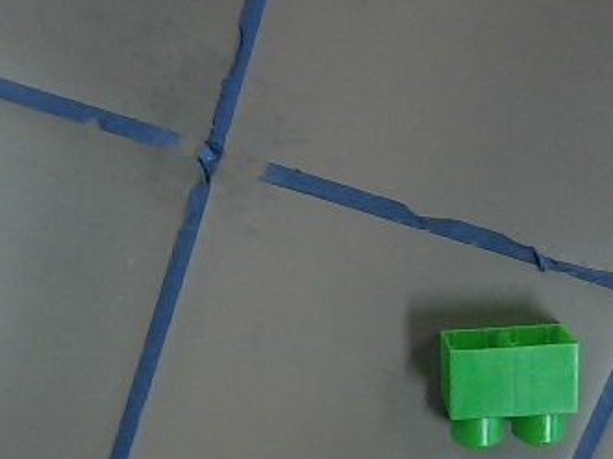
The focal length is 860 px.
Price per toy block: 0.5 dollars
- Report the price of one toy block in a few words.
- 0.5 dollars
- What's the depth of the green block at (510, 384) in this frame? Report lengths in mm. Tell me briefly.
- 423 mm or so.
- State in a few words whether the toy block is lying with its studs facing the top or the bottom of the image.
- Studs toward the bottom
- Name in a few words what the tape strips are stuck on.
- A grey surface
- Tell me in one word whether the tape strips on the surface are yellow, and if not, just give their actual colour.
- Blue
